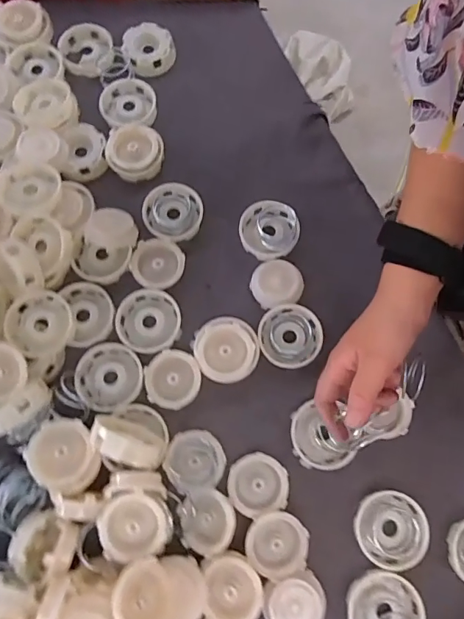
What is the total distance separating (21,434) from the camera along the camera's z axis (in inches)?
15.98

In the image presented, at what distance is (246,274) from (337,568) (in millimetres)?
286

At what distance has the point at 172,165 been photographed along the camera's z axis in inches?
19.68

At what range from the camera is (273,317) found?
1.519 ft

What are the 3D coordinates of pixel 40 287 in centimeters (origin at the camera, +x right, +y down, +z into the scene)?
(-18.1, -2.1, 44.3)

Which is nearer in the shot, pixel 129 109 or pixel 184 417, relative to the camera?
pixel 184 417

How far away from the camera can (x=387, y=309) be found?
1.082 feet

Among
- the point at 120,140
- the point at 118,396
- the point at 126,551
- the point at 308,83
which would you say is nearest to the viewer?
the point at 126,551

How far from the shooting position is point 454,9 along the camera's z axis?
27.2cm

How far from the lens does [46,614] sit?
1.117 feet

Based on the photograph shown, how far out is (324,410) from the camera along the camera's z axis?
36.2 cm

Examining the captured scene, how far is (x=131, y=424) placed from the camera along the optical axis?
42.6 cm

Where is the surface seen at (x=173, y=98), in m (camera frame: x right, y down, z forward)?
(-0.065, -0.237, 0.521)

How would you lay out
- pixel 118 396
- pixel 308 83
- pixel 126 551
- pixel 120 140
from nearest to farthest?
pixel 126 551 < pixel 118 396 < pixel 120 140 < pixel 308 83

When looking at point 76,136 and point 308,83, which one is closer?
point 76,136

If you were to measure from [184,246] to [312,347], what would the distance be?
16.8 centimetres

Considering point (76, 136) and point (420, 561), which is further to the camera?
point (76, 136)

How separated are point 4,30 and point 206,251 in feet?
1.10

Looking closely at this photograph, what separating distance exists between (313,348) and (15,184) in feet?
1.11

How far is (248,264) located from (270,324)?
0.228 feet

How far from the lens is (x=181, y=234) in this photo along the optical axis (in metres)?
0.48

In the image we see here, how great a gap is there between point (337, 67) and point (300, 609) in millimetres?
995

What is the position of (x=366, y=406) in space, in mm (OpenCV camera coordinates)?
(94, 68, 318)
